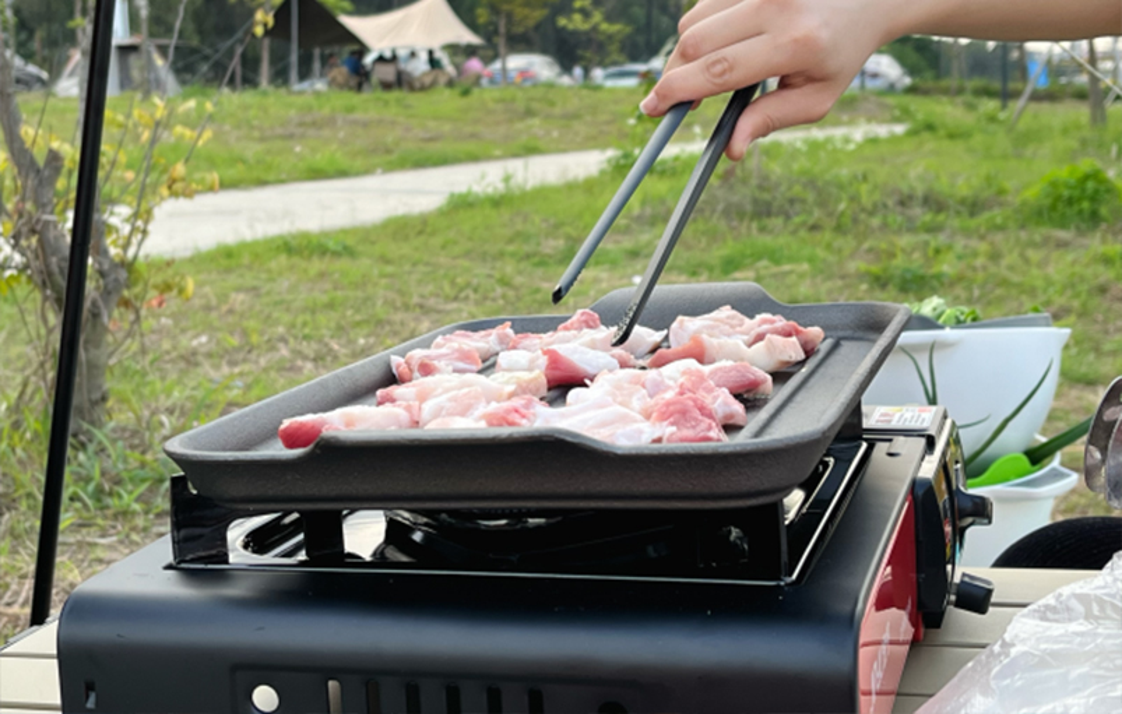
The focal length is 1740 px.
Give me the depth of the metal tongs. [metres] Format: JSON
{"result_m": 0.74}
In this picture, how far from the camera is the rectangular griddle? [metres] Format: JSON
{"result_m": 0.67}
